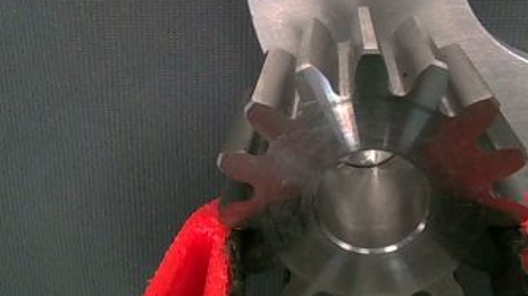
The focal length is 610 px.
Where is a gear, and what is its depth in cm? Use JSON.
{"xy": [365, 211], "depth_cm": 8.6}
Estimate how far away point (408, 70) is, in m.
0.080
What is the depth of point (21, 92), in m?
0.141
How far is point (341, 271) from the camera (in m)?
0.086
